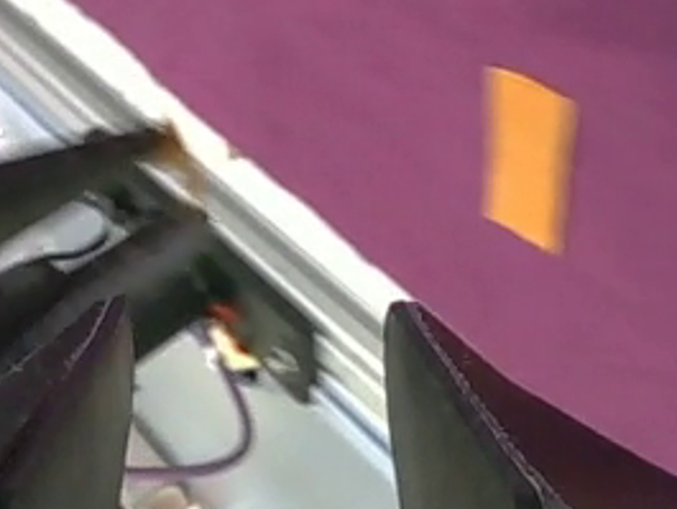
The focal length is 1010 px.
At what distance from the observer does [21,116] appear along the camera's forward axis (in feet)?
2.253

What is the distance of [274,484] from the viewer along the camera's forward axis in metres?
0.691

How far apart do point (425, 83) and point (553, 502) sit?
0.769 feet

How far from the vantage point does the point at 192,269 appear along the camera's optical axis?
0.531 meters

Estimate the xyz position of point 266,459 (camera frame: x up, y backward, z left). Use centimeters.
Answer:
(-13.5, -67.6, 4.8)

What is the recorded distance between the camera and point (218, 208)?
0.497m

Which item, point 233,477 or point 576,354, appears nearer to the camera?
point 576,354

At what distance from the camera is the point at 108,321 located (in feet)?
0.429

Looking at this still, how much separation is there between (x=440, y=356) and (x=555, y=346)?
0.718ft

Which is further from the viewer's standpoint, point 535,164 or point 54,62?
point 54,62

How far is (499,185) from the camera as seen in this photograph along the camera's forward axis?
0.980 feet

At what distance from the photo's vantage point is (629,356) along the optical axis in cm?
29.8

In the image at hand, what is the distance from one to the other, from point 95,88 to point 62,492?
477 mm

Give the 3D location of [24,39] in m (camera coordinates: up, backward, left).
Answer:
(0.130, -0.591, 0.191)

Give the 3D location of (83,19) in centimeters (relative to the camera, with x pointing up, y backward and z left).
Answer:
(12.1, -50.5, 13.2)

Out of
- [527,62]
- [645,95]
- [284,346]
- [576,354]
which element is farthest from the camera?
[284,346]

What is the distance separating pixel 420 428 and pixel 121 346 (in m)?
0.041

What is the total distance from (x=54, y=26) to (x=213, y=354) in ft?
0.721

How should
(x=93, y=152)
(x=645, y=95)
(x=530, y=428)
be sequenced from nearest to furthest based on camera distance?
1. (x=530, y=428)
2. (x=93, y=152)
3. (x=645, y=95)

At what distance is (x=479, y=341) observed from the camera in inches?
14.30

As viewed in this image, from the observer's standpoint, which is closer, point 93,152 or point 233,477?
point 93,152

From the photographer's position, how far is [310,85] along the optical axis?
35.2 cm

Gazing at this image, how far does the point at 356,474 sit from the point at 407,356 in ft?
1.422
